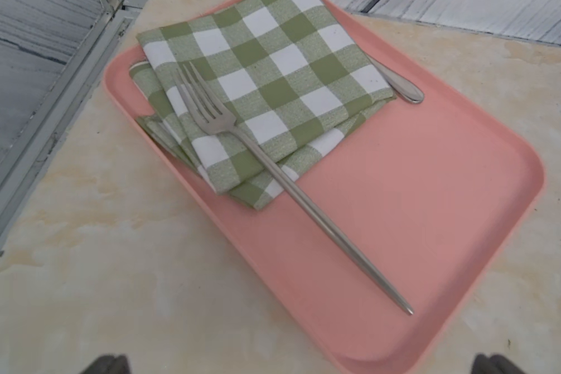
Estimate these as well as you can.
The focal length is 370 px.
1. By how much, and which way, is the green-checked cloth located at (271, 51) off to the side of the gripper, in inches?
0.5 inches left
2. What's the range from the camera to the pink tray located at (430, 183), in inches?
10.8 inches
3. Within 1 inch, is the end effector aimed at the slim steel fork? True or false?
false
4. How far off is the slim steel fork from whoever took this picture, in inches?
11.1 inches
5. How far is it, along the gripper's heading, from the fingertips to the green-checked cloth, in inches?
10.1 inches
6. Looking at the image, how far left or right of the fingertips is the pink tray, in inches?
4.2 inches right
7. Vertically, in the gripper's view, how far is the green-checked cloth from the jaws' center line, in inches?
0.5 inches up
